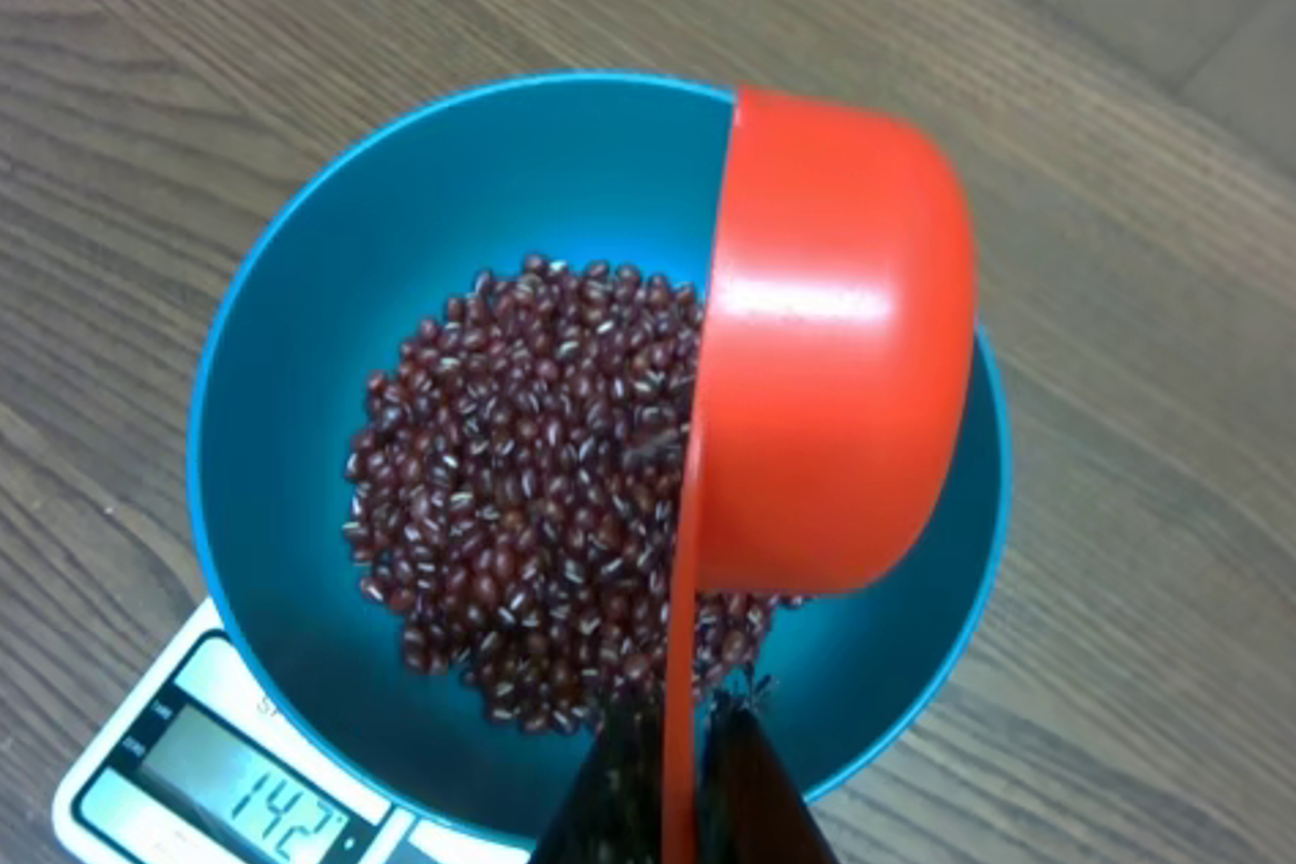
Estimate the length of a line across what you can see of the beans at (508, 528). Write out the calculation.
Actual span ≈ 12.2 cm
Endpoints: (487, 718), (540, 254)
Apparent span = √((540 − 487)² + (718 − 254)²) = 467 px
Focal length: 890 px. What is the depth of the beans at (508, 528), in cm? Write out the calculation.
Depth = focal length × actual span / apparent span = 890 × 12.2 / 467 = 23.3 cm
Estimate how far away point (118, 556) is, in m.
0.253
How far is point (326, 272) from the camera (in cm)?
20.0
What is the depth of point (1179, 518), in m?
0.309
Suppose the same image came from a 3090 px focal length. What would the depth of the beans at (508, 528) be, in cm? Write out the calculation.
Depth = focal length × actual span / apparent span = 3090 × 12.2 / 467 = 80.7 cm
